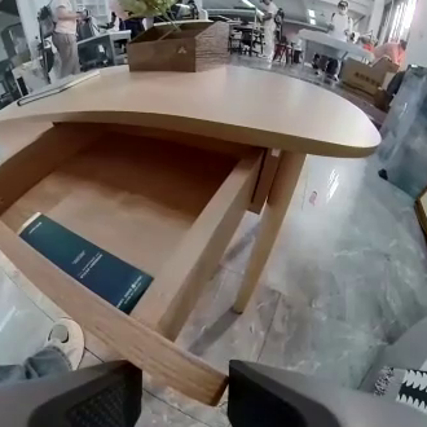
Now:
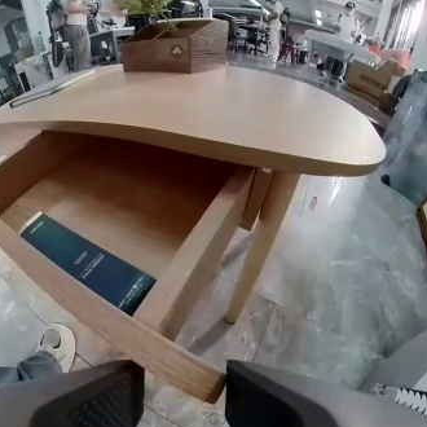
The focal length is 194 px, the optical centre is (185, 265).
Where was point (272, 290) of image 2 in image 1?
[277, 281]
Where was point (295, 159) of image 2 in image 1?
[301, 141]
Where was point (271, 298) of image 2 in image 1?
[276, 288]
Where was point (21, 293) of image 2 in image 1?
[27, 291]
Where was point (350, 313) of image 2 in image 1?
[353, 302]
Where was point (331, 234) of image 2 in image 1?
[332, 227]
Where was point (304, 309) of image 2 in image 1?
[309, 299]
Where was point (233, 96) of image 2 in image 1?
[240, 90]
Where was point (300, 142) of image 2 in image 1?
[305, 127]
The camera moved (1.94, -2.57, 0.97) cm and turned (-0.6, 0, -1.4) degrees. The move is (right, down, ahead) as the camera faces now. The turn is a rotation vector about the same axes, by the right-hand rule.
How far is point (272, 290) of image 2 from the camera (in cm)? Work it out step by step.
In image 1: (277, 281)
Lens distortion: too large to triangulate
Estimated depth ≈ 53.4 cm
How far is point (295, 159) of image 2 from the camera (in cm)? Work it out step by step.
In image 1: (301, 141)
Lens distortion: too large to triangulate
Estimated depth ≈ 12.0 cm
